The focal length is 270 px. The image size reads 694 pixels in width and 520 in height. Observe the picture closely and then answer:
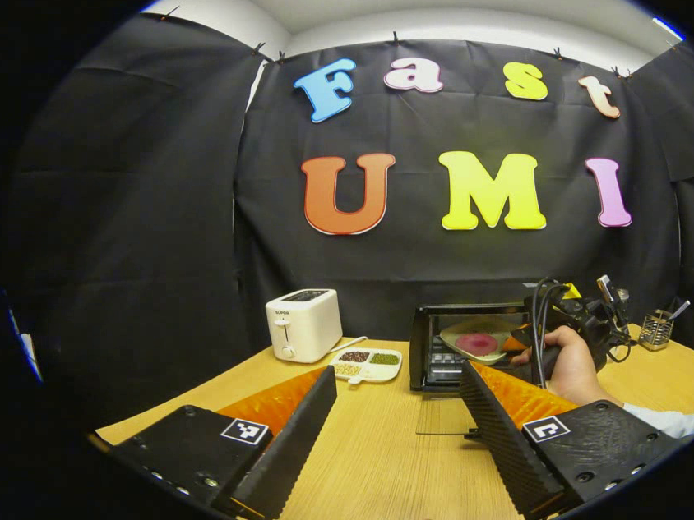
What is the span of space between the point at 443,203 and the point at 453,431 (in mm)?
674

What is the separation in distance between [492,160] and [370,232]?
1.566ft

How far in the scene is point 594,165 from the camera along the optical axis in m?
0.530

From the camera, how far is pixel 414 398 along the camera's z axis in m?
0.384

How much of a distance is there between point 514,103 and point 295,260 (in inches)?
39.63

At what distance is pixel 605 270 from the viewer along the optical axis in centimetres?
53.3

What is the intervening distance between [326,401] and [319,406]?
0.012 metres

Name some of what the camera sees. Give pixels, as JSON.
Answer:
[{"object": "wooden bench", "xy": [386, 464]}]

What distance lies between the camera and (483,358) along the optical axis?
16.03 inches

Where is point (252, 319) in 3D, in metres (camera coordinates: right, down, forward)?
(-0.340, 0.233, 0.871)

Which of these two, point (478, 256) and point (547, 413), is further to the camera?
point (478, 256)

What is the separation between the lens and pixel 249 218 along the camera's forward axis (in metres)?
0.835

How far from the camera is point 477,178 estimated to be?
69.7cm

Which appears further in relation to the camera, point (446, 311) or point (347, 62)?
point (347, 62)

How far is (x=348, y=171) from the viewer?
80.3 centimetres

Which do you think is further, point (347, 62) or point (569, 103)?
point (347, 62)

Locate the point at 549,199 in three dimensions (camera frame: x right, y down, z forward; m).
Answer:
(0.622, -0.220, 0.620)

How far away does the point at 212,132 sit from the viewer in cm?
69.4
